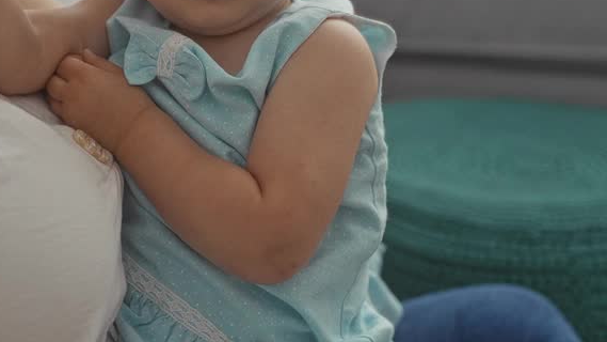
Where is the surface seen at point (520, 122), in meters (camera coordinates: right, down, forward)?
(0.37, -0.08, 1.90)

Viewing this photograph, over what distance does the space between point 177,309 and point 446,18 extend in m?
1.59

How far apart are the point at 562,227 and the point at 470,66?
0.86 m

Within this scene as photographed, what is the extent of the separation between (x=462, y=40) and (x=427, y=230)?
86 centimetres

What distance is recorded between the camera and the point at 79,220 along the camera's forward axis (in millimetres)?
712

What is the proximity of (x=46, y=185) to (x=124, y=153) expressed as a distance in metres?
0.12

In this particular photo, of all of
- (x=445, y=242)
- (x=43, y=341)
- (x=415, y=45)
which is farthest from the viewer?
(x=415, y=45)

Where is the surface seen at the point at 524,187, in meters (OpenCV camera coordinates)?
(0.32, 0.02, 1.62)

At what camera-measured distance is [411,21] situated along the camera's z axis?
91.8 inches

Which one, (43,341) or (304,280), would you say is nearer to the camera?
(43,341)

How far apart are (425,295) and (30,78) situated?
0.83 m

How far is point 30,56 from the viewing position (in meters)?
0.81

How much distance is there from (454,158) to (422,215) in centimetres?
19

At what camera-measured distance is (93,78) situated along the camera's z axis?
32.3 inches

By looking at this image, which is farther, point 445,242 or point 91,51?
point 445,242

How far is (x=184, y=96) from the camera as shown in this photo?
32.9 inches

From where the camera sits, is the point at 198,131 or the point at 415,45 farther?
the point at 415,45

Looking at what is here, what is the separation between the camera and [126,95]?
82 cm

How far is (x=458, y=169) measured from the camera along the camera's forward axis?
1.67 m

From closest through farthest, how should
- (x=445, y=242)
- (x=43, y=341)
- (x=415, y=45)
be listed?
(x=43, y=341), (x=445, y=242), (x=415, y=45)

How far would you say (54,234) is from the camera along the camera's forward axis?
69cm

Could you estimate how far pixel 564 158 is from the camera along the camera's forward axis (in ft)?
5.65

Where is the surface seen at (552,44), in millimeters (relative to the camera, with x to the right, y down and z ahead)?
(506, -261, 2272)
